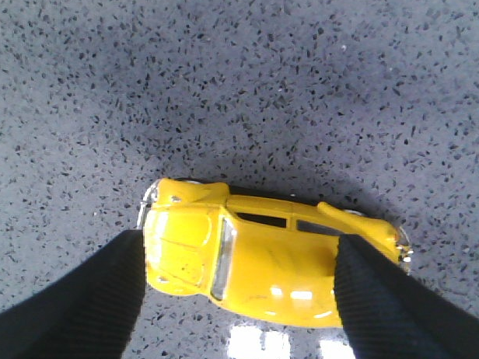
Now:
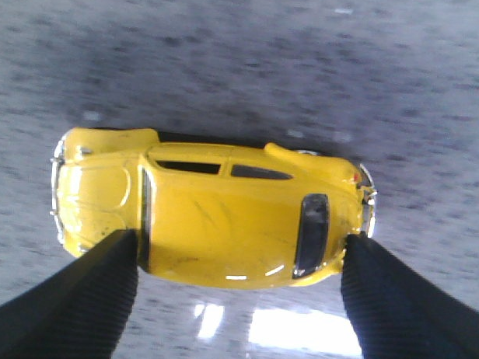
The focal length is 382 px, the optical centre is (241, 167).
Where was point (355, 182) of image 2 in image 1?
moved
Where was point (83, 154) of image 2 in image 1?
moved
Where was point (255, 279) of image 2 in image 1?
moved
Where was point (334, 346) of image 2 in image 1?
out of view
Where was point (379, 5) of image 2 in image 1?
out of view
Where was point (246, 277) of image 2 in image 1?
moved
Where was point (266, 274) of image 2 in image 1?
moved
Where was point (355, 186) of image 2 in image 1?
moved
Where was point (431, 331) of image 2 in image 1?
on the gripper
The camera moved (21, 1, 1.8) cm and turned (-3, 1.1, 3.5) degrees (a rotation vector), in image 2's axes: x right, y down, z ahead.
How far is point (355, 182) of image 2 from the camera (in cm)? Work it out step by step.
Match in image 1: it moved, so can't triangulate
Depth ≈ 11.8 cm
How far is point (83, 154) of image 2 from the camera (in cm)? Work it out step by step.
Match in image 1: it moved, so can't triangulate
Depth ≈ 11.9 cm
